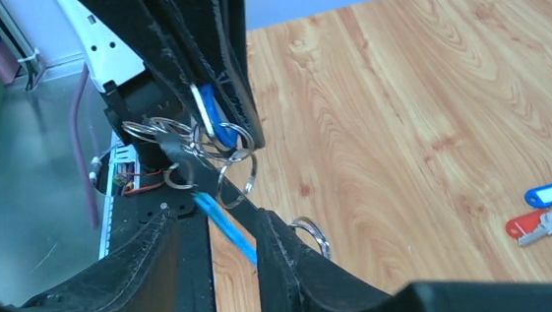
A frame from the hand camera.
Prompt: Depth of pixel column 89, row 128 minus depth of pixel column 83, row 201?
1) 183 mm
2) 92 mm
Response: 2

Prompt: Estimate how far from the lens pixel column 24, row 34 is.
1) 1254 mm
2) 684 mm
3) 2299 mm
Response: 2

Prompt: Distance between pixel column 89, row 128 and pixel column 186, row 243 please
1) 485 mm
2) 277 mm
Response: 2

Prompt: Quick one: depth of pixel column 201, row 298?
1) 1318 mm
2) 744 mm
3) 2338 mm
4) 419 mm
Response: 4

Prompt: Please report the distance between the lens and pixel column 456, row 208.
1) 457 mm
2) 280 mm
3) 172 mm
Response: 1

Prompt: What's the as-the-crow-flies distance from pixel column 456, row 208 to pixel column 45, row 275?
1) 892 mm
2) 457 mm
Response: 2

Prompt: How far away does pixel column 186, row 243 sit from the point where this was shot?
1) 988 mm
2) 462 mm
Response: 2

